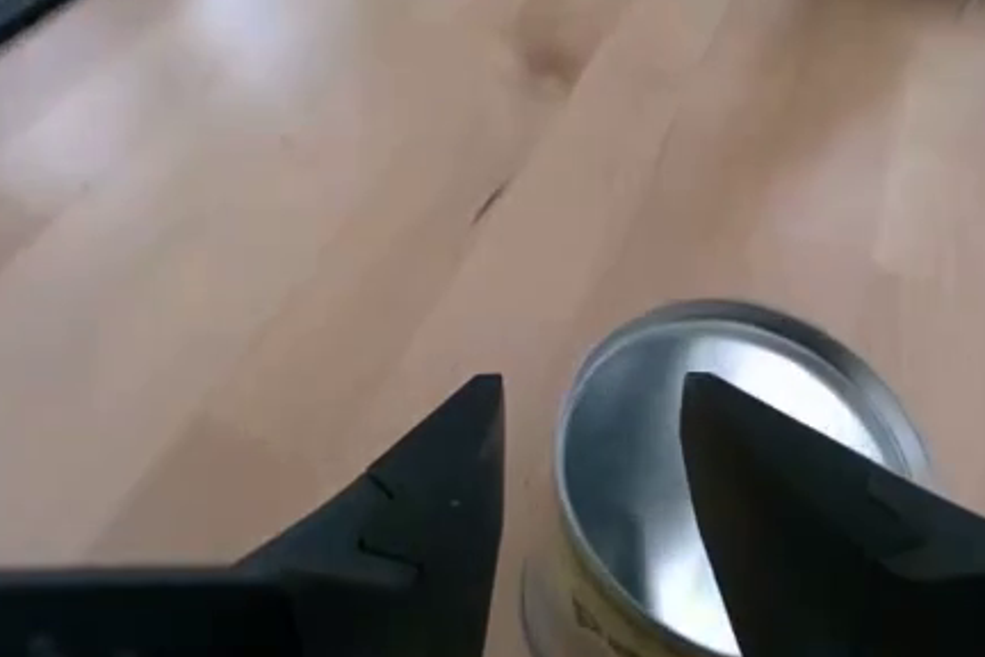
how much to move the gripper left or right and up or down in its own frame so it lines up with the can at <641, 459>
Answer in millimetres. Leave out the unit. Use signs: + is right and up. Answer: [9, -20]
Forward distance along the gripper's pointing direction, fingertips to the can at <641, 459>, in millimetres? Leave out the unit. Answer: 18
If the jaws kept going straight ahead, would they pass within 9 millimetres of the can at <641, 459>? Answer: No
